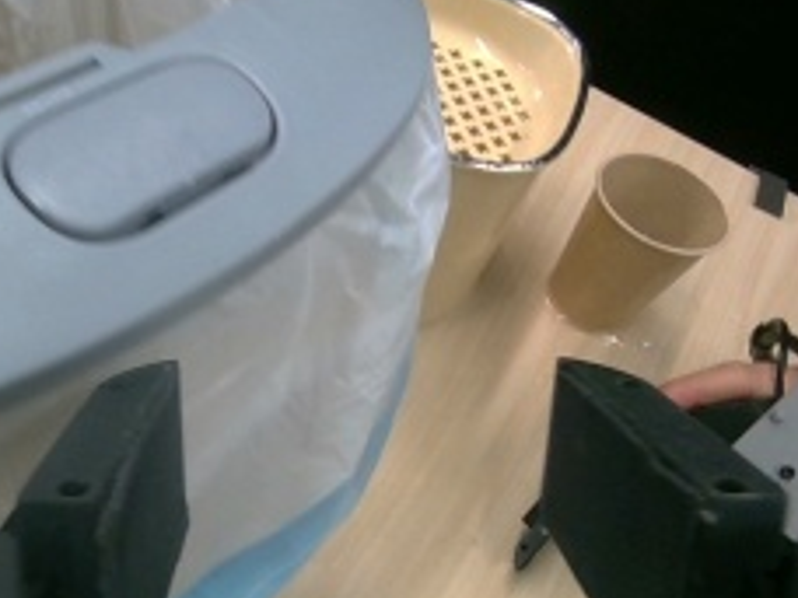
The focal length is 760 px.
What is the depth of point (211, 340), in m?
0.121
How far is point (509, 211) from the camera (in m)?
0.353
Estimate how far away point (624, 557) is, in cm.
8.5
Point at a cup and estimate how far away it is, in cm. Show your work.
Pixel: (624, 257)
Endpoints: (557, 308), (691, 175)
Apparent size = sqrt((691 - 557)**2 + (308 - 175)**2) = 189 px
Physical size ~ 10.0 cm
Distance = focal length * physical size / apparent size = 760 * 10.0 / 189 = 40.2 cm
